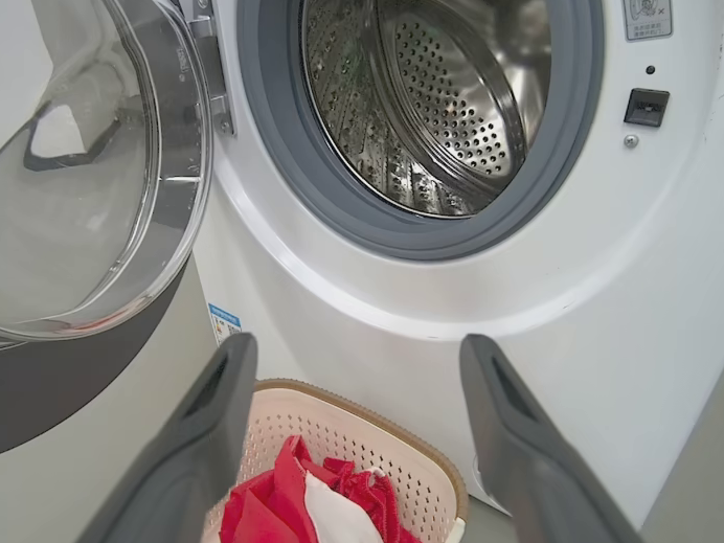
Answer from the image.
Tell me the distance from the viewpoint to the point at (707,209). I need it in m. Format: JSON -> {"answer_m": 0.296}
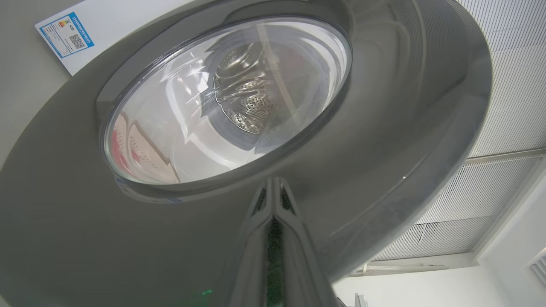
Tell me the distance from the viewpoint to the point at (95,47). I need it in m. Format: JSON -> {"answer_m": 0.411}
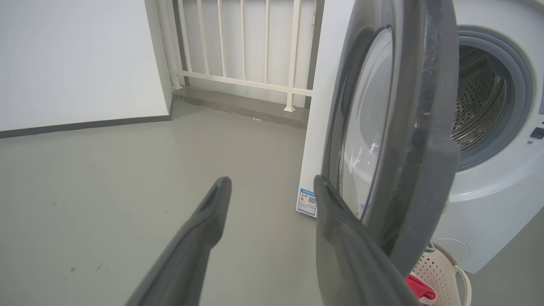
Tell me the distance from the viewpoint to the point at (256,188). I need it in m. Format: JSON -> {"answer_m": 0.873}
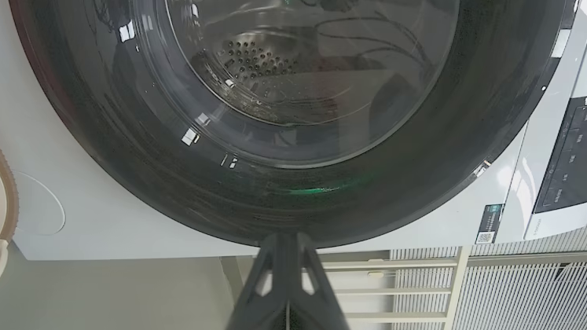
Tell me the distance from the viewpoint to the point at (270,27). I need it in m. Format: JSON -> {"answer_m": 0.371}
